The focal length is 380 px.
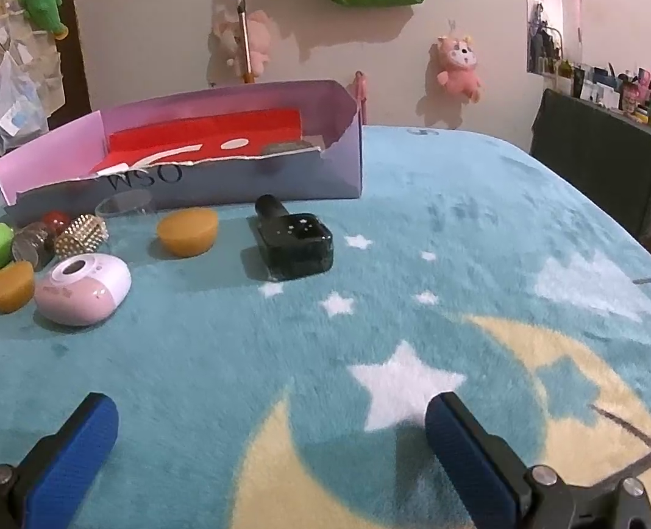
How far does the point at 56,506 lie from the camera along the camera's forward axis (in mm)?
55

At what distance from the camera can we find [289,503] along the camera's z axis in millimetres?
92

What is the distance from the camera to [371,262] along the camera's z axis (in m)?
0.199

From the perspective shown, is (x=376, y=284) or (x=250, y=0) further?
(x=250, y=0)

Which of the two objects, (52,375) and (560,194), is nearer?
(52,375)

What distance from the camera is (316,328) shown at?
6.12 inches

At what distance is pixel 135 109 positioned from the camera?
40.8cm

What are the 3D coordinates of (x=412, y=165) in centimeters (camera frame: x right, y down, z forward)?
(8.4, -9.4, 34.0)

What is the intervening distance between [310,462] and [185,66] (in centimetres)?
143.5

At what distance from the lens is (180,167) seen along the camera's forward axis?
0.774 feet

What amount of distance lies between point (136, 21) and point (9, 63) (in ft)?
1.804

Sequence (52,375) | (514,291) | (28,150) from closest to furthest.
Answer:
(52,375) < (514,291) < (28,150)

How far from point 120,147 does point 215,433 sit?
0.442 meters

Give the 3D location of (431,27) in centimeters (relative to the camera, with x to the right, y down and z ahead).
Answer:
(41.7, -85.8, 112.7)

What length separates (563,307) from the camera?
0.163 meters

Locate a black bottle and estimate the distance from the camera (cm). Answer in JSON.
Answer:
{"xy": [291, 244], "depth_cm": 17.7}

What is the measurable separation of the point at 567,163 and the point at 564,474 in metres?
1.393

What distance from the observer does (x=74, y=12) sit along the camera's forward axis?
3.183ft
